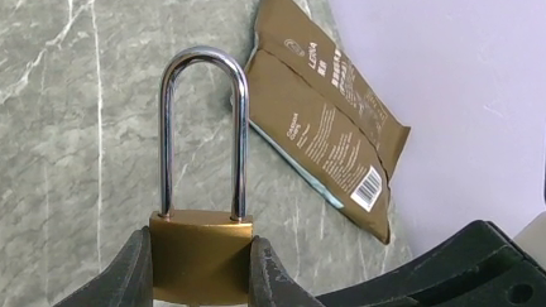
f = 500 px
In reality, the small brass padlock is 2.4 cm wide.
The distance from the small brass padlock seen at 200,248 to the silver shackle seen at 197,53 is 5.2 cm.
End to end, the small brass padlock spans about 7.1 cm.
